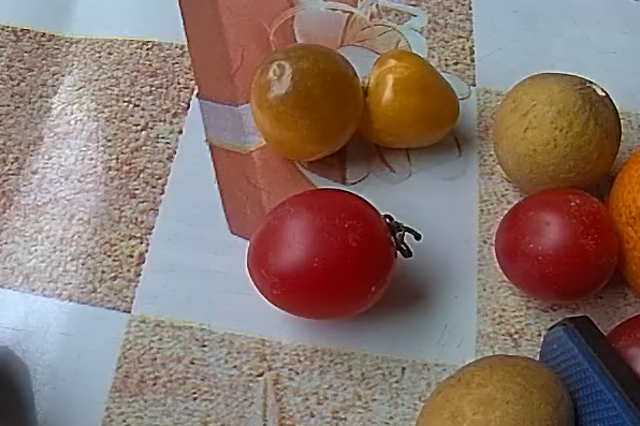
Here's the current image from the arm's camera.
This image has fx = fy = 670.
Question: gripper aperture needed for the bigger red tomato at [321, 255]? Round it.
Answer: 2 centimetres

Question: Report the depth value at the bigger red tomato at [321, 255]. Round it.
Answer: 11 centimetres

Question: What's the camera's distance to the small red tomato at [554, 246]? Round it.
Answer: 11 centimetres

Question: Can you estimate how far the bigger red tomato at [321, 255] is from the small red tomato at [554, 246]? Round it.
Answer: 4 centimetres

